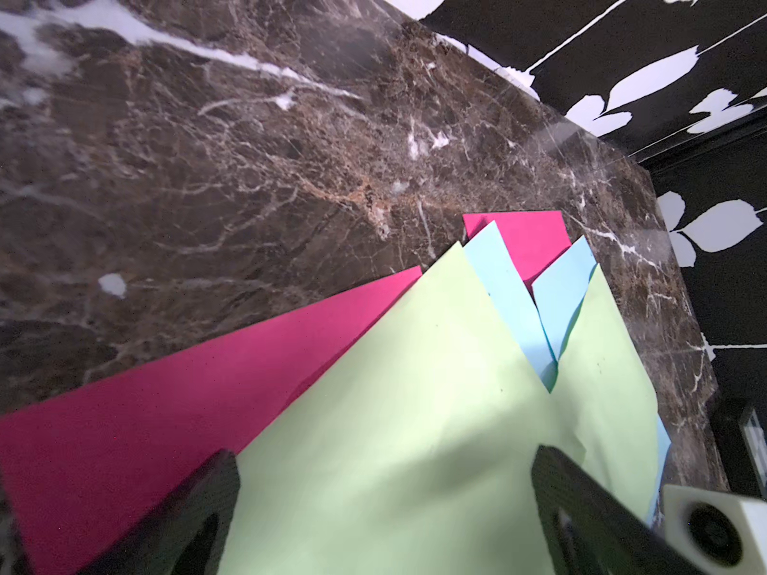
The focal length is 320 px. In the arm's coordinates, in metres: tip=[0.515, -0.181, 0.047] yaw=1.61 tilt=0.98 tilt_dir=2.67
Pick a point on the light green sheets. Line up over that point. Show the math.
Light green sheets: pixel (402, 389)
Spot straight below the gripper: (335, 450)
Error right in the picture ≈ 0.032 m
Error up in the picture ≈ 0.020 m
Picture right, in the arm's axes = (cos(yaw), sin(yaw)) = (cos(1.61), sin(1.61)) = (-0.039, 0.999)
Picture up, in the arm's axes = (-sin(yaw), cos(yaw)) = (-0.999, -0.039)
Move = error right × picture right + error up × picture up = 0.032 × (-0.039, 0.999) + 0.020 × (-0.999, -0.039) = (-0.021, 0.031) m
Target = tip + move = (0.515, -0.181) + (-0.021, 0.031) = (0.494, -0.150) m
Length of the move = √((-0.021)² + 0.031²) = 0.037 m
Lined up to begin with (within 0.02 m)? 0.037 ≥ 0.02, so no
